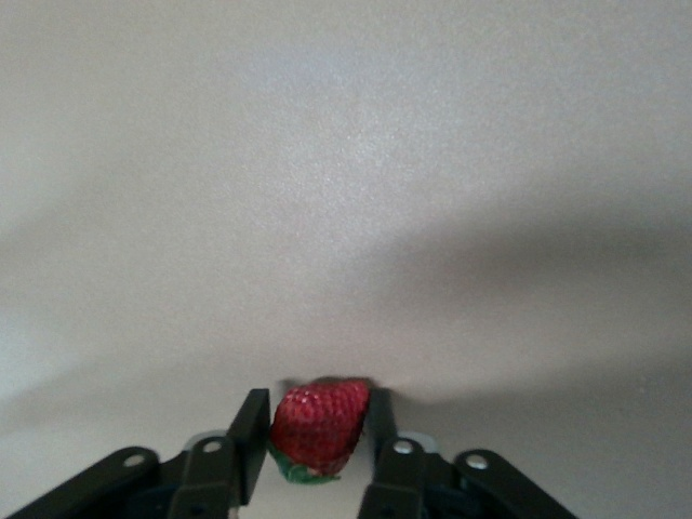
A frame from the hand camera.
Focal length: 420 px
[request] Out of the point at (398, 78) and the point at (102, 468), which is closer in?
[reply] the point at (102, 468)
[request] Determine whether the point at (482, 498) is located at a distance greater than 3 inches from the camera.
[reply] yes
[request] The point at (431, 68) is it farther from camera than the point at (140, 478)?
[reply] yes
[request] If you measured from the camera, would the point at (659, 309) or the point at (276, 210) be closer?
[reply] the point at (659, 309)
[request] Give the 3D distance separating the point at (659, 309) and the point at (431, 68). (in inches)
[reply] 4.1 inches
[request] what is distance between the point at (482, 498) and the point at (276, 210)
(in inches)
[reply] 4.5 inches
